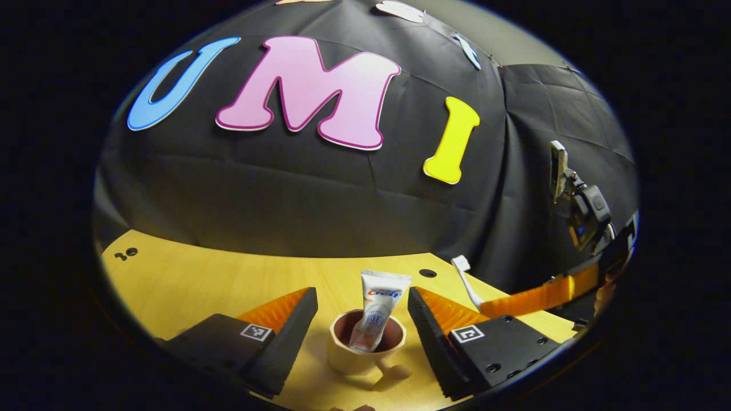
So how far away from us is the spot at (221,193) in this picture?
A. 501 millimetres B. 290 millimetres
B
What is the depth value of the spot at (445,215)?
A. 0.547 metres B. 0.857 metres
A
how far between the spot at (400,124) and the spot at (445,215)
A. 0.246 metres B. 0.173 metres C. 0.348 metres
C
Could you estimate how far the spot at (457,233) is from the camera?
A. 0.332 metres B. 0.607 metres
B
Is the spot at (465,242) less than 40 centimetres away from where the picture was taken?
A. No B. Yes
A
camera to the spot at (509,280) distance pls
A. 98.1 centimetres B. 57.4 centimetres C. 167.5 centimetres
B
